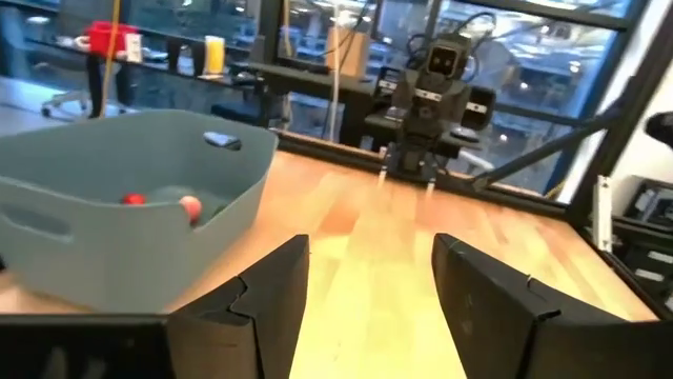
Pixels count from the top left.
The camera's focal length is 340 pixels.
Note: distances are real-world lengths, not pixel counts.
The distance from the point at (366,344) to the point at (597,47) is 135.7 in.
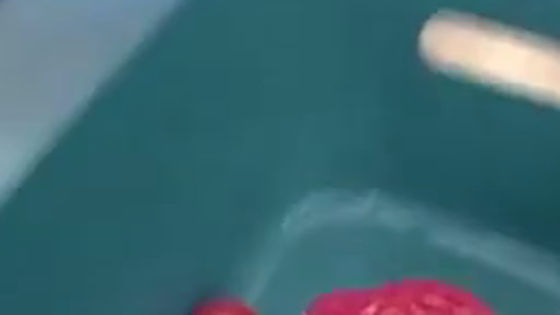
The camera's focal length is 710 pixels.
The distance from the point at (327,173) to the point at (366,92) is 1.7 in.
